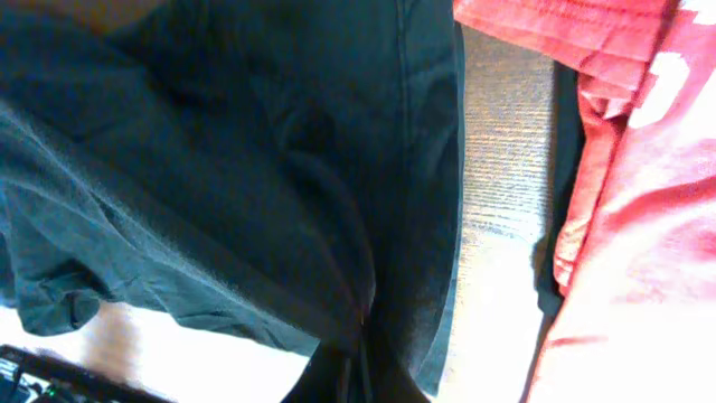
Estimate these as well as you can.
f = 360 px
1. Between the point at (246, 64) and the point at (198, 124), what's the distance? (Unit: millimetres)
Somewhere around 54 mm.
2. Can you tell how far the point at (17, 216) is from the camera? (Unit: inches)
Somewhere near 14.5 in.
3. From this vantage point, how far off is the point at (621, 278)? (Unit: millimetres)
Roughly 175 mm.
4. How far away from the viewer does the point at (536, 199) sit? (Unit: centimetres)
The depth is 20.2 cm.
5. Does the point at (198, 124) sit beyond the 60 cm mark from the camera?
No.
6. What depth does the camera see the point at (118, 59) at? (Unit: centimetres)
It's roughly 24.8 cm from the lens.
